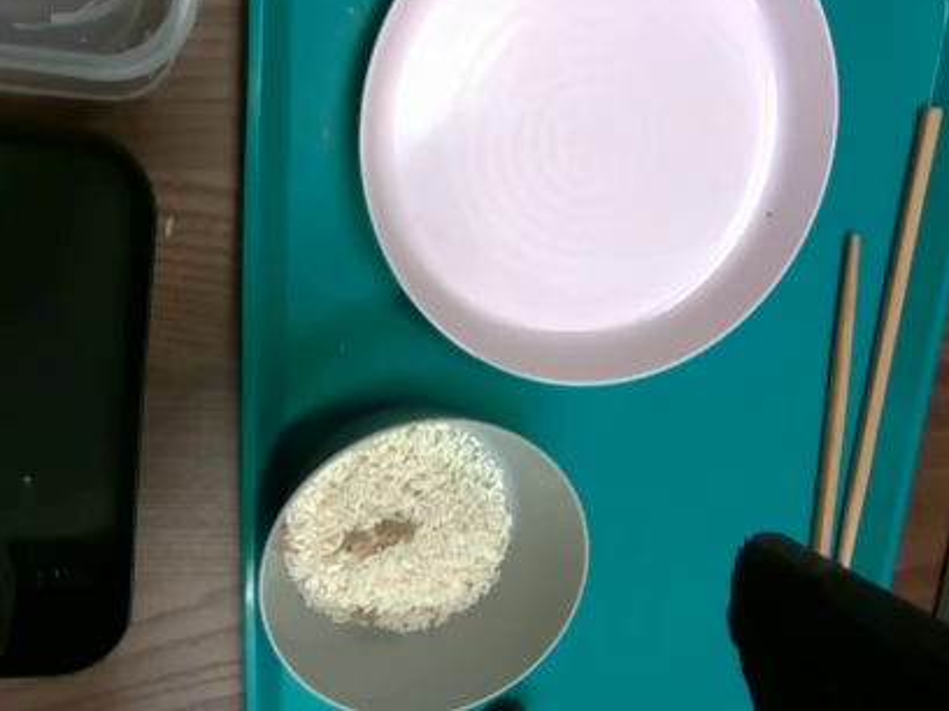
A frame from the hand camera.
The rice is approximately 0.09 meters in width.
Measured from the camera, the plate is 0.28 meters away.
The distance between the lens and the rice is 0.29 meters.
